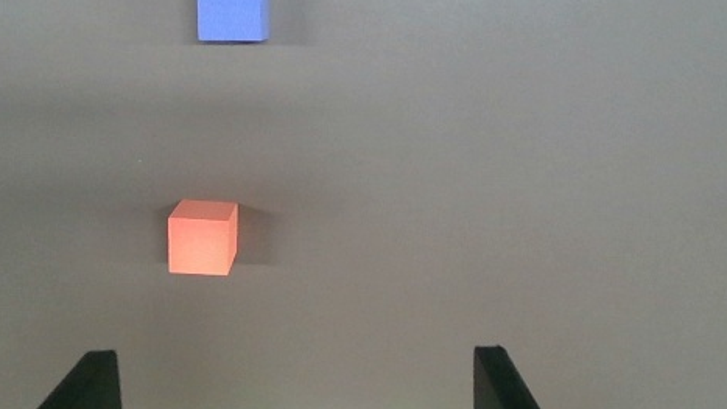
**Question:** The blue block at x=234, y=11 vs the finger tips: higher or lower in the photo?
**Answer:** Higher.

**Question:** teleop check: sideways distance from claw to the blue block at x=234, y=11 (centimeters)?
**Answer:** Left: 8 centimeters.

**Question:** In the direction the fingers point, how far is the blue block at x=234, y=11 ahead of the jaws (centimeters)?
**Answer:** 42 centimeters.

